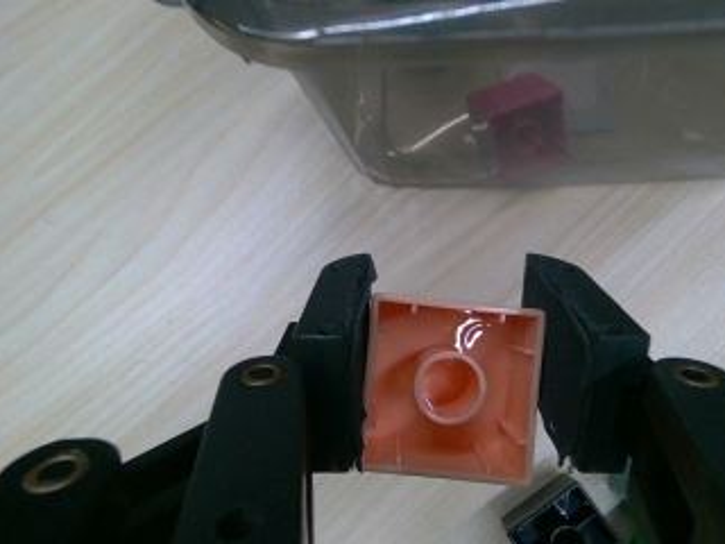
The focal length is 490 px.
| pixel column 302, row 474 depth estimate | 55 mm. |
| camera range to pixel column 474, row 313 | 89 mm. |
| sensor-to-pixel column 148, row 157 distance | 249 mm. |
| greater camera distance (pixel column 721, row 395, pixel column 175, row 218) | Pixel column 175, row 218. |
| sensor-to-pixel column 236, row 223 distance | 234 mm. |
| sensor-to-pixel column 82, row 395 distance | 228 mm. |
